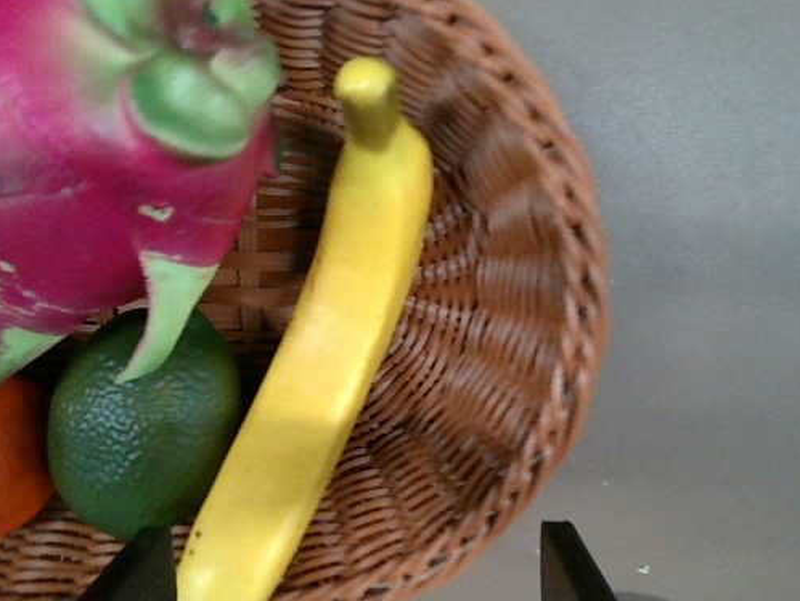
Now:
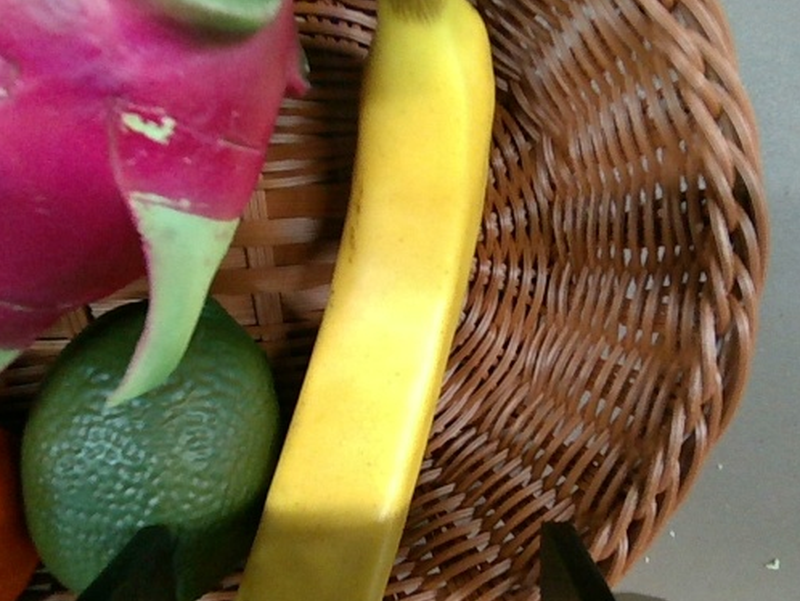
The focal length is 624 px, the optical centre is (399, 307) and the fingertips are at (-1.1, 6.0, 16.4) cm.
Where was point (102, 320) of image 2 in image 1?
[122, 317]
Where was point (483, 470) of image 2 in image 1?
[400, 461]
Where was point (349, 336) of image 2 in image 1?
[300, 353]
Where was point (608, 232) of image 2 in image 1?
[509, 293]
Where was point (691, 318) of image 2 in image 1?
[550, 369]
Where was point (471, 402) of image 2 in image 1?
[401, 407]
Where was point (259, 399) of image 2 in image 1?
[221, 394]
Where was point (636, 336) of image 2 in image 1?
[518, 374]
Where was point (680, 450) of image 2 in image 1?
[530, 463]
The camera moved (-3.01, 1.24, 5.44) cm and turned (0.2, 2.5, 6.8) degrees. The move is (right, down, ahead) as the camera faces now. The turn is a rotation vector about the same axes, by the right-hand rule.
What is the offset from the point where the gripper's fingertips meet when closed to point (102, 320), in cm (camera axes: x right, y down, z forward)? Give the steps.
Same point in image 1: (122, 317)
Lens distortion: small
With the camera's turn undone = (122, 317) rotated by (-0.2, -2.5, -6.8) degrees = (92, 354)
Shift in y = 354 - 320 = 34 px
Pixels from centre = 354 - 307 = 47 px
Depth = (focal length * move down - pixels from centre * move ahead) / shift = (624 * 1.24 - 47 * 5.44) / 34 = (773.76 - 255.68) / 34 = 518.08 / 34 = 15.2 cm
Right of the camera = (x - centre x) * depth / focal length = (102 - 399) * 15.2 / 624 = -7.2 cm
Down from the camera = (y - centre y) * depth / focal length = (320 - 307) * 15.2 / 624 = 0.3 cm
From the fingertips = (right, down, depth) - fingertips = (-7.2, 0.3, 15.2) - (-1.1, 6.0, 16.4) = (-6.1, -5.7, -1.2) cm
Between the fingers? no
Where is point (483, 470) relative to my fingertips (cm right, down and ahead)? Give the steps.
Same point in image 1: (400, 461)
Lens distortion: small
With the camera's turn undone = (400, 461) rotated by (-0.2, -2.5, -6.8) degrees = (391, 464)
Shift in x = 391 - 483 = -92 px
Pixels from centre = 391 - 399 = -8 px
Depth = (focal length * move right - pixels from centre * move ahead) / shift = (624 * (-3.01) - (-8) * 5.44) / (-92) = (-1878.24 - (-43.52)) / (-92) = -1834.72 / (-92) = 19.9 cm
Right of the camera = (x - centre x) * depth / focal length = (483 - 399) * 19.9 / 624 = 2.7 cm
Down from the camera = (y - centre y) * depth / focal length = (470 - 307) * 19.9 / 624 = 5.2 cm
From the fingertips = (right, down, depth) - fingertips = (2.7, 5.2, 19.9) - (-1.1, 6.0, 16.4) = (3.8, -0.8, 3.5) cm
Between the fingers? no
